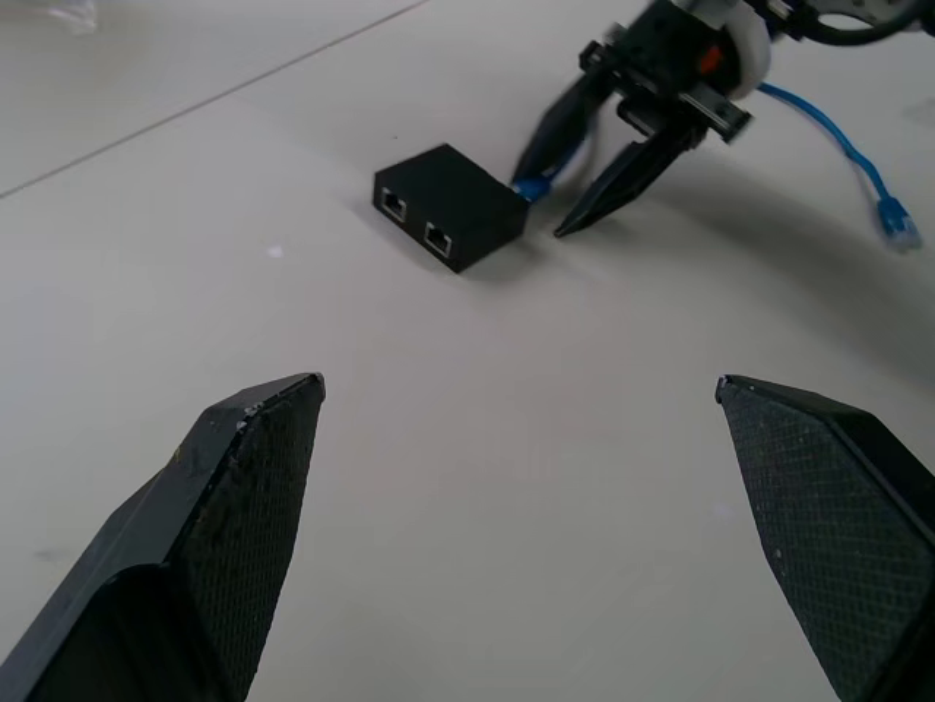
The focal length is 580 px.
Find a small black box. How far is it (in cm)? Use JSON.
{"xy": [436, 196], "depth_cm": 23.9}
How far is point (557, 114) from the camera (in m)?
0.266
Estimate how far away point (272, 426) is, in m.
0.077
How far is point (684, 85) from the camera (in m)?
0.242
